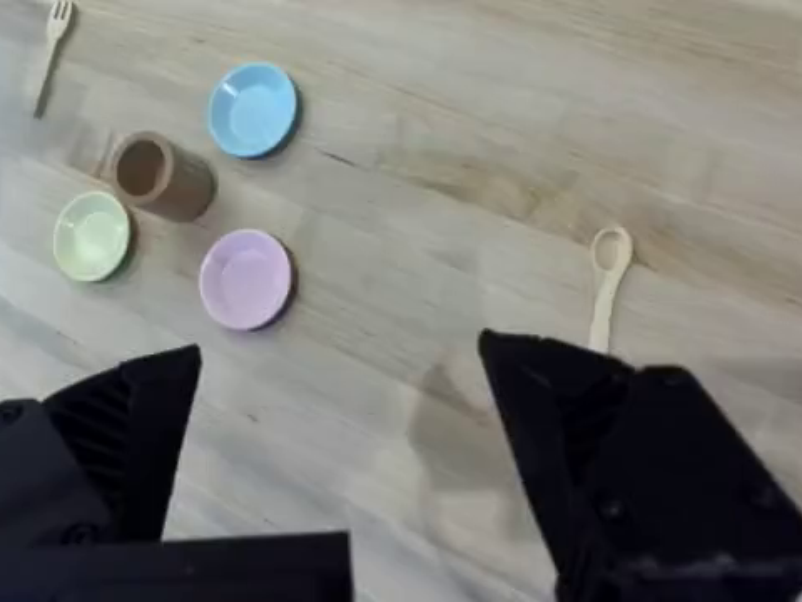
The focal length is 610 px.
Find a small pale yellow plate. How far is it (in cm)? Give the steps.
Position in the image: (91, 233)
Edge pixels: (92, 191), (92, 280)
Size in pixels = 280 - 191 = 89 px
True size ≈ 7.8 cm
Depth = focal length × true size / size in pixels = 610 × 7.8 / 89 = 53.5 cm
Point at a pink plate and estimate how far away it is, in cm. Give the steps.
Position in the image: (248, 276)
Edge pixels: (245, 229), (245, 330)
Size in pixels = 330 - 229 = 101 px
True size ≈ 7.9 cm
Depth = focal length × true size / size in pixels = 610 × 7.9 / 101 = 47.7 cm
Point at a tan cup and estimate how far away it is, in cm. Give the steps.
Position in the image: (162, 181)
Edge pixels: (114, 155), (209, 202)
Size in pixels = √((209 - 114)² + (202 - 155)²) = 106 px
True size ≈ 7.9 cm
Depth = focal length × true size / size in pixels = 610 × 7.9 / 106 = 45.5 cm
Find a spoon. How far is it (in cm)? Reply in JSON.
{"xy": [612, 244], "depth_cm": 40.1}
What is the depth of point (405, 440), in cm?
43.1
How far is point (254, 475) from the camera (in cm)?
46.5
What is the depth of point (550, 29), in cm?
43.4
